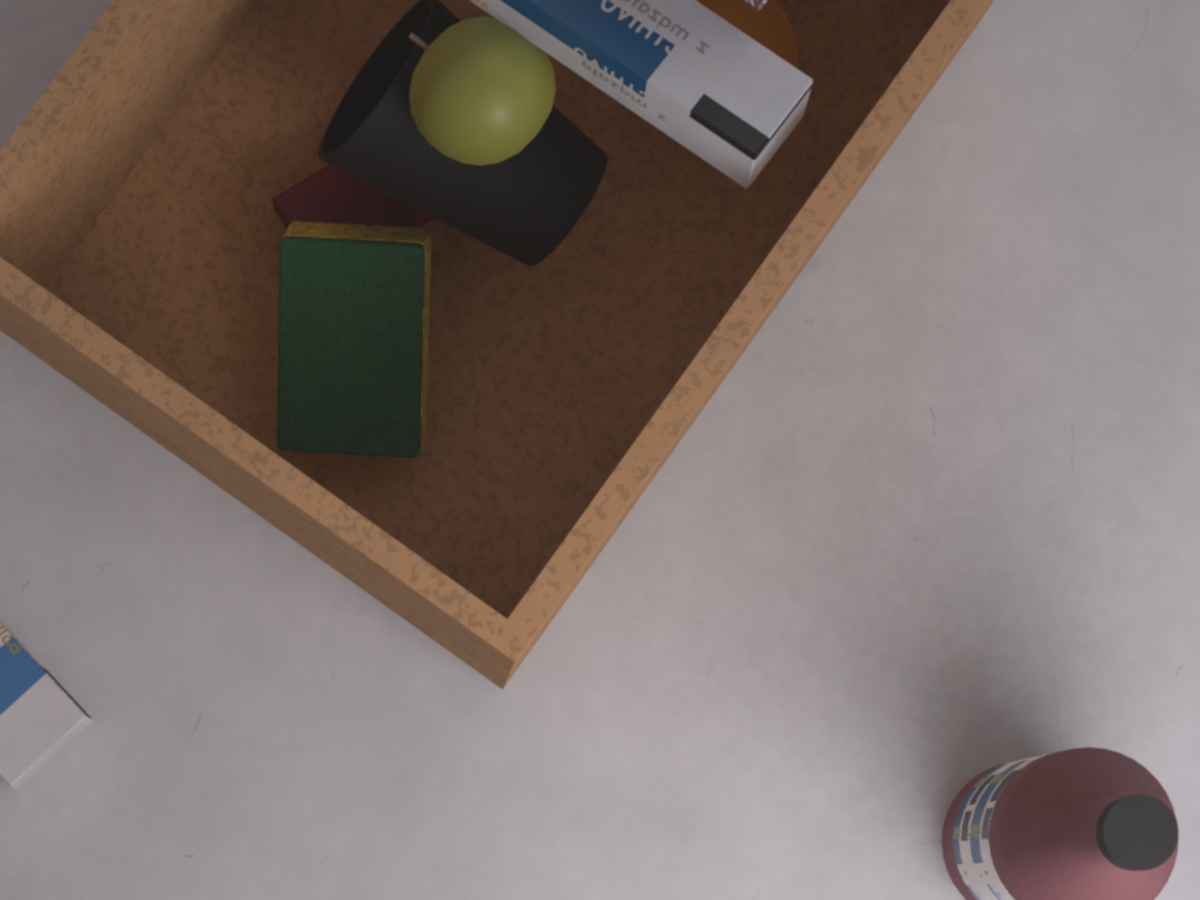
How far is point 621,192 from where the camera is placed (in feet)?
6.02

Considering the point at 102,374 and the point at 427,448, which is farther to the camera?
the point at 427,448

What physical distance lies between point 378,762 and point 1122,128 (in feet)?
1.55

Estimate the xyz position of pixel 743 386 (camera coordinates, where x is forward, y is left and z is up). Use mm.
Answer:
(1831, -69, 30)

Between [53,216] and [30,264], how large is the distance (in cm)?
3.4

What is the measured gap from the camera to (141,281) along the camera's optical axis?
182.0 cm

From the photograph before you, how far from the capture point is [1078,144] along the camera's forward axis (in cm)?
185.2

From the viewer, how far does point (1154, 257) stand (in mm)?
1847

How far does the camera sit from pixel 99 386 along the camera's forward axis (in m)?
1.72

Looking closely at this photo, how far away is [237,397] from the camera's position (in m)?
1.81

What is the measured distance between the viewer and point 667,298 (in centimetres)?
183.1

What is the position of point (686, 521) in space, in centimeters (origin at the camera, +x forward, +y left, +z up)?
(182.2, -4.1, -3.4)

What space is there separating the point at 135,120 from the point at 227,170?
8.5 centimetres

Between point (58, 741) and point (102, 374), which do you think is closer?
point (102, 374)

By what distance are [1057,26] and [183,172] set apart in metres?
0.43

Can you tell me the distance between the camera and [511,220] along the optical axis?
174.3cm
